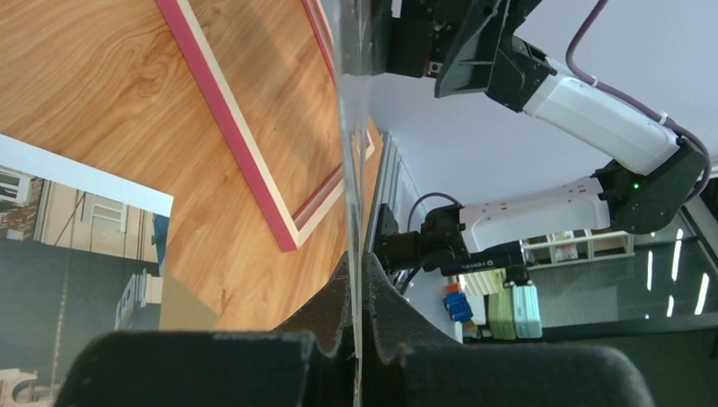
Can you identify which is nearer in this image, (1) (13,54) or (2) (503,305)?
(1) (13,54)

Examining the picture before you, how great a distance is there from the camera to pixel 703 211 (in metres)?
3.672

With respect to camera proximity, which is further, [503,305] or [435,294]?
[503,305]

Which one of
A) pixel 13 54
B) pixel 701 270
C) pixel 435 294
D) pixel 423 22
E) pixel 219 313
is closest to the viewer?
pixel 13 54

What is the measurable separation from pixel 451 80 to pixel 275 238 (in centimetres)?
23.4

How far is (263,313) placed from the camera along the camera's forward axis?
0.368 m

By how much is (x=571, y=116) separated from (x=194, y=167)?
0.398 m

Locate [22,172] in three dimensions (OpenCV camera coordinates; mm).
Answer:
(-183, -17, 212)

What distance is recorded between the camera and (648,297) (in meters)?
3.622

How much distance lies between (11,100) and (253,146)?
0.606 ft

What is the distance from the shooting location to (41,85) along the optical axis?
23.5 cm

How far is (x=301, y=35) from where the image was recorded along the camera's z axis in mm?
563

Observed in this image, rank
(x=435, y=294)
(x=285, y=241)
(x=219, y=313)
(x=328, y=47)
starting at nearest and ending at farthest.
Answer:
(x=219, y=313) → (x=285, y=241) → (x=328, y=47) → (x=435, y=294)

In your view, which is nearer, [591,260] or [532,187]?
[532,187]

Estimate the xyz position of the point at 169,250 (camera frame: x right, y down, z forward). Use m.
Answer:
(-0.142, 0.035, 0.291)

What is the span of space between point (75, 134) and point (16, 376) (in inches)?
5.58

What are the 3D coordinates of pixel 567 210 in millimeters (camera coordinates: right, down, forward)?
(281, 10, 519)

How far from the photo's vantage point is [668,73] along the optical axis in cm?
68.6

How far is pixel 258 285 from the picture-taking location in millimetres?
370

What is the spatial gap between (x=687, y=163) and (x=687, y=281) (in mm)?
4243

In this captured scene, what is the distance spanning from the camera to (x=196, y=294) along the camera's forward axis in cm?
30.3

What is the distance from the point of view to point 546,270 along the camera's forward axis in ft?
13.667

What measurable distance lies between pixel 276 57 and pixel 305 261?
0.258 metres
